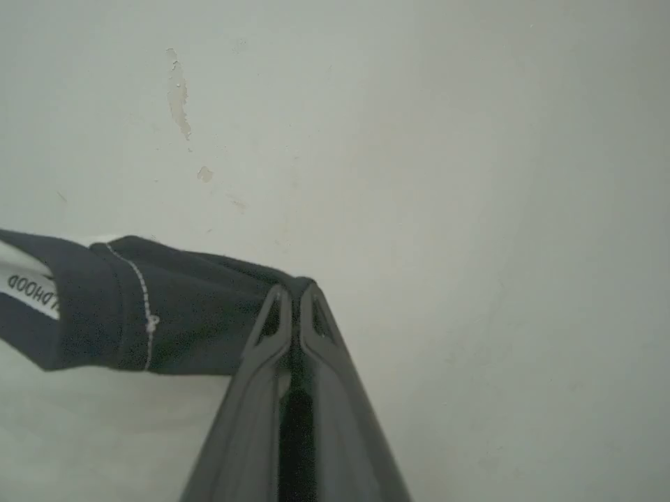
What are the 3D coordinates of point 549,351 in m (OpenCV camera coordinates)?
(0.241, 0.114, 0.411)

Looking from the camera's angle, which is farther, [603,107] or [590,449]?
[590,449]

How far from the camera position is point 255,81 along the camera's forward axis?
399mm

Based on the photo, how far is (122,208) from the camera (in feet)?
1.279

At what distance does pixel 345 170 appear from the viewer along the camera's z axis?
0.398 metres

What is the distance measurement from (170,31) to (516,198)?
0.447 metres

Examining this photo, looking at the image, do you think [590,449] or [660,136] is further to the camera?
[590,449]

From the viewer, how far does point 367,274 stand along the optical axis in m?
0.397

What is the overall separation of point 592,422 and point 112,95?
71.2 cm

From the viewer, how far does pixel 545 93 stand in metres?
0.367

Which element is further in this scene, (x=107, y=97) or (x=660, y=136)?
(x=107, y=97)

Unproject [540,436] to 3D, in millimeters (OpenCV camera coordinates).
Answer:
(248, 226, 437)

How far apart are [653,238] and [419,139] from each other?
25.8cm

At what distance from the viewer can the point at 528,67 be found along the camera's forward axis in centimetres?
36.6

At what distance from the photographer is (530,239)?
384 millimetres

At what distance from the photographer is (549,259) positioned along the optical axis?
0.387 metres

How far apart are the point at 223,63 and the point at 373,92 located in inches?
7.15

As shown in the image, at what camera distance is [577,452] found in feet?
1.444

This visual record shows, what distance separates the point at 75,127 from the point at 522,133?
0.521 metres

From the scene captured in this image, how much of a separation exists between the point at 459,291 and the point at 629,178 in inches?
7.74

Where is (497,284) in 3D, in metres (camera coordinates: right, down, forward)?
(0.176, 0.037, 0.395)
